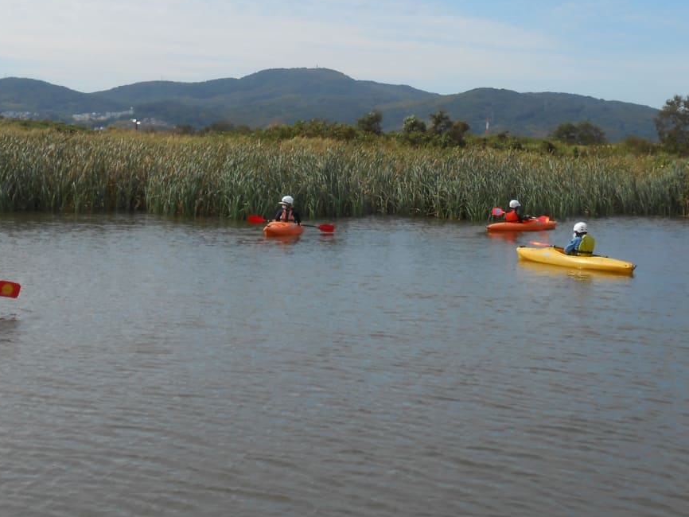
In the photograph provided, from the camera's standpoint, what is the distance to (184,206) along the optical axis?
953 inches

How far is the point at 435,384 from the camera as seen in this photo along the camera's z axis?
31.5 feet

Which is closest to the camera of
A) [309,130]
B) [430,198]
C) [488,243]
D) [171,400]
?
[171,400]

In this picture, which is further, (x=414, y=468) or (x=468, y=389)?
(x=468, y=389)

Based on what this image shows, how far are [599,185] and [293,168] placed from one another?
9175 millimetres

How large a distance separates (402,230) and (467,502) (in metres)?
16.7

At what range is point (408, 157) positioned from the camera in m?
29.8

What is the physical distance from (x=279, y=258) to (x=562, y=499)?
1165 centimetres

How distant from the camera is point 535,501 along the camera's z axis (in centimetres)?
680

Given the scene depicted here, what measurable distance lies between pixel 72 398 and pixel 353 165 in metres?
19.2

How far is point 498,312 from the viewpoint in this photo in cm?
1366

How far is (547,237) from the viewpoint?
23647 millimetres

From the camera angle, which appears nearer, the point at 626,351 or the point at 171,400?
the point at 171,400

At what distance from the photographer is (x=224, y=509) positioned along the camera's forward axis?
6401 millimetres

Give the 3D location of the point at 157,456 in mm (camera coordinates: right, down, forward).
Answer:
(-1334, 1412, 7266)

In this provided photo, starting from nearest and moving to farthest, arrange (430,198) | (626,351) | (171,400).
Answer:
(171,400), (626,351), (430,198)

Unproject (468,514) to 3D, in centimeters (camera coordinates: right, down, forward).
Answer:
(77, 160, 651)

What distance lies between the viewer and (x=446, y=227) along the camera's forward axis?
24355 mm

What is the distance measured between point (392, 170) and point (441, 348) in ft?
55.1

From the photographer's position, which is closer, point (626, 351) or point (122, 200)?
point (626, 351)

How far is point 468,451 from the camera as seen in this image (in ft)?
25.3

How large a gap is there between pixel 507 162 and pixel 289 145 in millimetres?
7011

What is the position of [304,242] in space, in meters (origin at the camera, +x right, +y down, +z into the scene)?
(-0.81, -0.33, 20.49)
